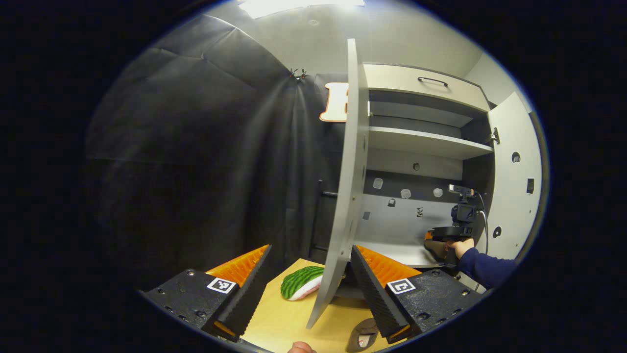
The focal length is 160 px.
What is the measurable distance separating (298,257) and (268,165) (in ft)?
2.227

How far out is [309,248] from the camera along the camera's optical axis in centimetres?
86.1

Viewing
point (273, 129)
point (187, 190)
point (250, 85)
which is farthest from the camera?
point (273, 129)

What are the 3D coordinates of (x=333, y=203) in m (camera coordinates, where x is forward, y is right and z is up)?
(0.811, 0.105, -0.139)

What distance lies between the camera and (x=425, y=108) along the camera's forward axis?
1.516 feet

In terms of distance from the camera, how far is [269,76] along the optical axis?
2.112 ft

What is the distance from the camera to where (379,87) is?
422 mm

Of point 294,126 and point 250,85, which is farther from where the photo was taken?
point 294,126

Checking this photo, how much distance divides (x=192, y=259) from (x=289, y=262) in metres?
0.663

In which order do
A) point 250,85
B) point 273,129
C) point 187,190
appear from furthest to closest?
point 273,129 > point 250,85 > point 187,190

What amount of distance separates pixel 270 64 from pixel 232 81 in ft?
1.092

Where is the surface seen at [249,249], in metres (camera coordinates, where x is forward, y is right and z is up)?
(0.680, -0.326, -0.401)

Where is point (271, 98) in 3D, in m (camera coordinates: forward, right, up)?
(0.711, -0.223, 0.494)

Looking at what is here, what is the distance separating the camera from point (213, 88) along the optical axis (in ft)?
1.257

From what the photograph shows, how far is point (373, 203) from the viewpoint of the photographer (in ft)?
2.289

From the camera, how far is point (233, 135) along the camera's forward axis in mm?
550

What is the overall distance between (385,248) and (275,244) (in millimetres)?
633

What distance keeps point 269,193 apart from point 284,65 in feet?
3.264

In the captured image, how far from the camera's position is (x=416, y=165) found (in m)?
0.630

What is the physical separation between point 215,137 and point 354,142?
49.9cm

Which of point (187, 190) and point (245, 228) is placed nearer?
point (187, 190)

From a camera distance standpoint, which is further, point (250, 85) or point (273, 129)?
point (273, 129)

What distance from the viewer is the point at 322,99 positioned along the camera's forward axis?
830 millimetres
